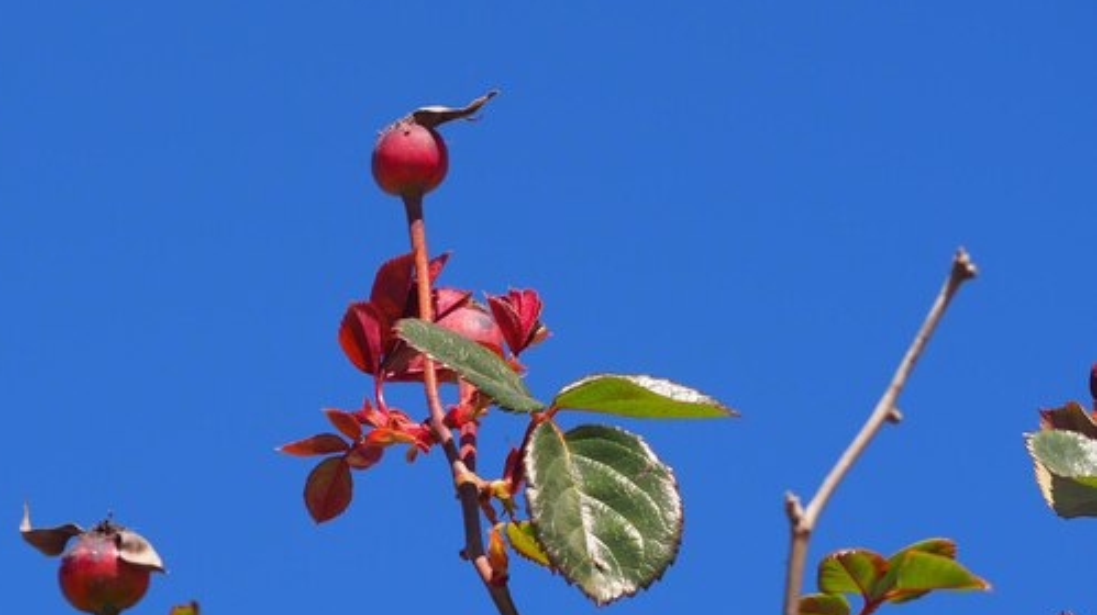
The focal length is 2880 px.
Prompt: I want to know how far the round red fruit at (102, 574) is from the camera. Tell me briefly.
Response: 54 cm or so.

Prompt: I want to know how far pixel (566, 548) is from the camera. Tell me briefly.
Response: 57 cm or so.

Prompt: I want to know how far pixel (328, 482) is from the camera. Tell me briefly.
Response: 65 cm or so.

Prompt: I want to know how far pixel (352, 429) is from the camera. Tell me briefly.
Response: 64 cm or so.

Prompt: I want to know how far pixel (572, 517) is from the camera. Tell me briefly.
Response: 57 cm or so.

Prompt: distance from pixel (328, 482) to the round red fruit at (102, 574)? Tell me briefly.
Response: 13 cm or so.

